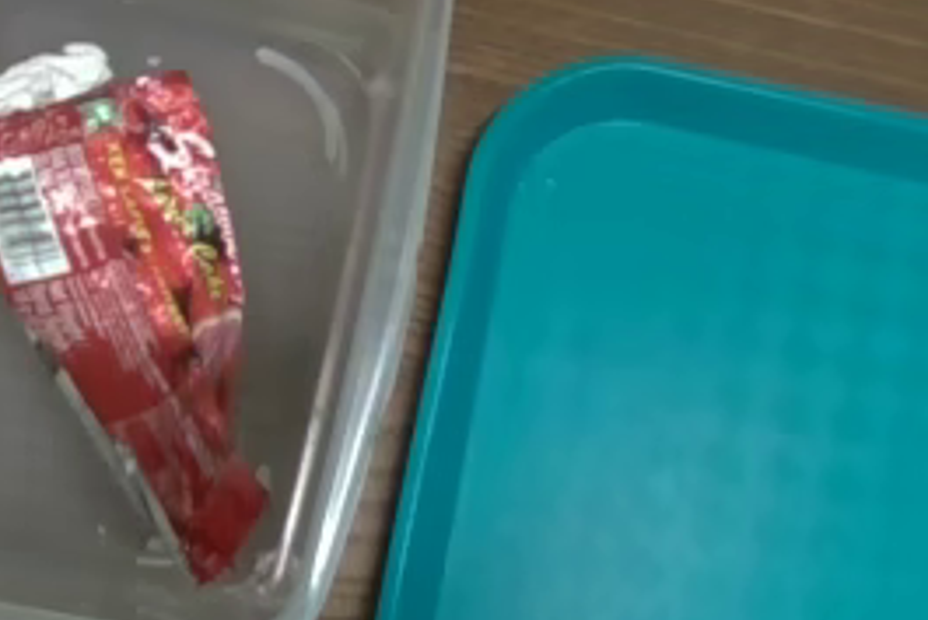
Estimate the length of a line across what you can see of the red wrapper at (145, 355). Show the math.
Real span ~ 13.2 cm
Edges: (70, 103), (213, 580)
Span in the image = sqrt((213 - 70)**2 + (580 - 103)**2) = 498 px
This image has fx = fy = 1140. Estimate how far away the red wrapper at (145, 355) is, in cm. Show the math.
Distance = focal length * real span / span in the image = 1140 * 13.2 / 498 = 30.2 cm
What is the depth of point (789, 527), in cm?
32.7
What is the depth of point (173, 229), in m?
0.31
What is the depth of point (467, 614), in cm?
31.6
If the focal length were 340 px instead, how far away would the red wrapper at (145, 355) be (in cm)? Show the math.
Distance = focal length * real span / span in the image = 340 * 13.2 / 498 = 9.0 cm
